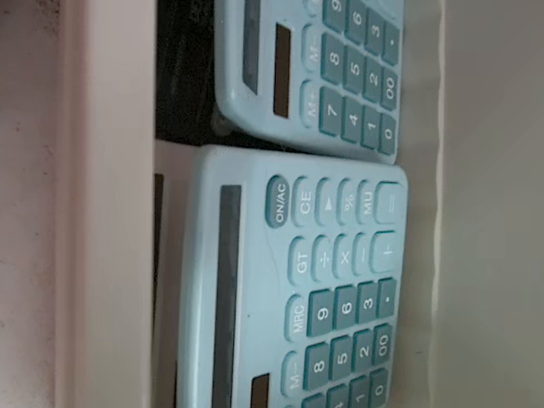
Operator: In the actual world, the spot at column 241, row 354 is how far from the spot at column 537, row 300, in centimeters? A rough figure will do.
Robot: 14
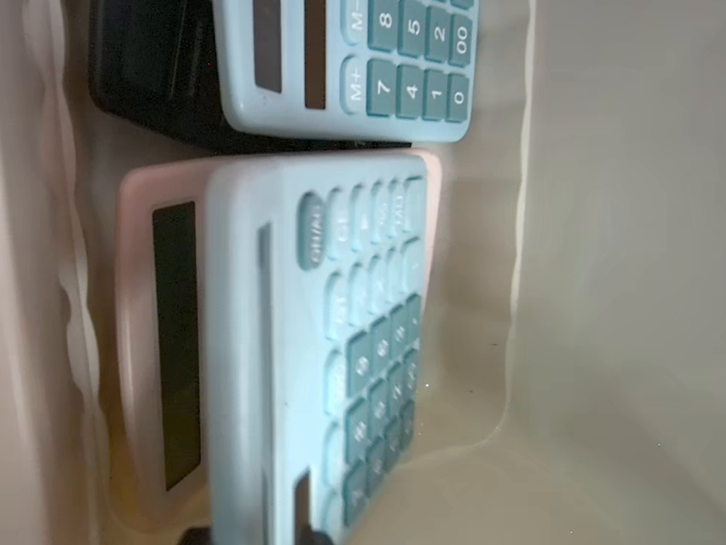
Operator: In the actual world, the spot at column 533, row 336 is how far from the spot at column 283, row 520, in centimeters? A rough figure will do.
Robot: 18
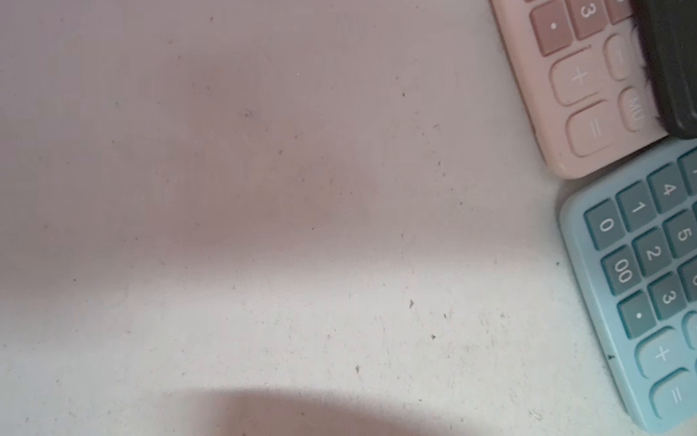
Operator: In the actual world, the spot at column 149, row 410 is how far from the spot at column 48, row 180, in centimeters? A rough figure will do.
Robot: 8
